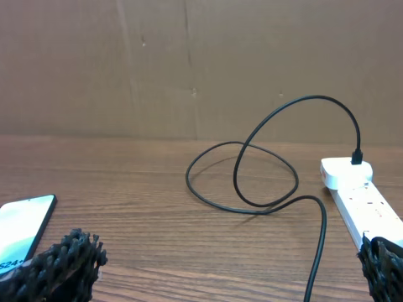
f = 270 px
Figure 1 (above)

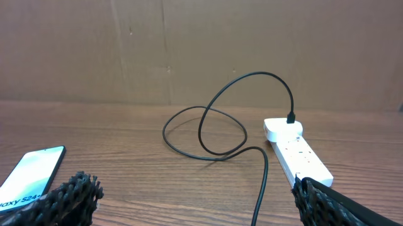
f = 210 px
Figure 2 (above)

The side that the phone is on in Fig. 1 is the left.
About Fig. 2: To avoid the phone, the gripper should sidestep right.
